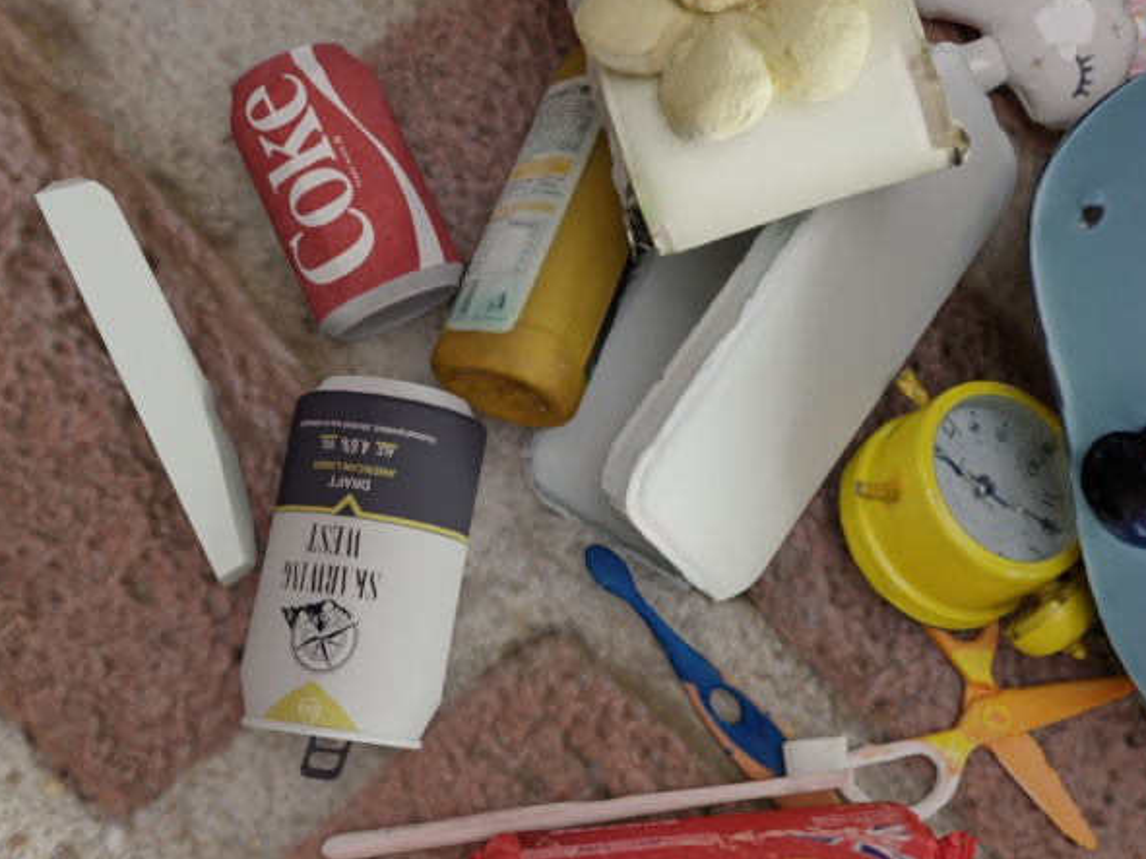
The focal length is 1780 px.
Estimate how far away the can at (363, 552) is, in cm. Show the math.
Opposite edges: (396, 381), (322, 778)
True size: about 13.3 cm
Size in pixels = sqrt((396 - 322)^2 + (778 - 381)^2) = 404 px
Distance from the camera = focal length * true size / size in pixels = 1780 * 13.3 / 404 = 58.6 cm
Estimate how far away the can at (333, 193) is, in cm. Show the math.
Opposite edges: (280, 53), (402, 323)
True size: about 10.3 cm
Size in pixels = sqrt((402 - 280)^2 + (323 - 53)^2) = 296 px
Distance from the camera = focal length * true size / size in pixels = 1780 * 10.3 / 296 = 61.9 cm
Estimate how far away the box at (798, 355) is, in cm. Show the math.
Opposite edges: (956, 47), (622, 549)
True size: about 22.4 cm
Size in pixels = sqrt((956 - 622)^2 + (549 - 47)^2) = 603 px
Distance from the camera = focal length * true size / size in pixels = 1780 * 22.4 / 603 = 66.1 cm
